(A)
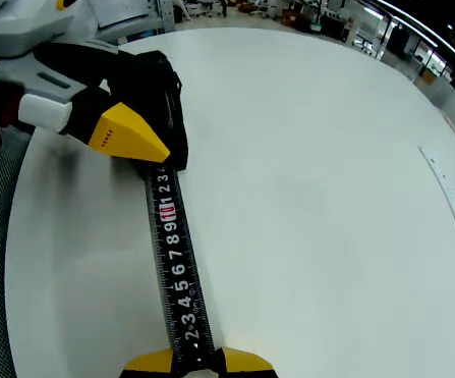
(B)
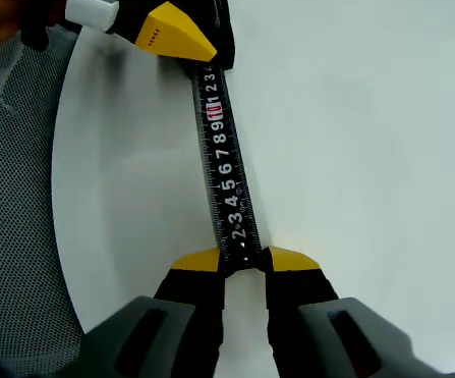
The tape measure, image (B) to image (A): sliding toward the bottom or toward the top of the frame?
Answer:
Toward the bottom
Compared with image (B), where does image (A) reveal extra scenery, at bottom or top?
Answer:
Top
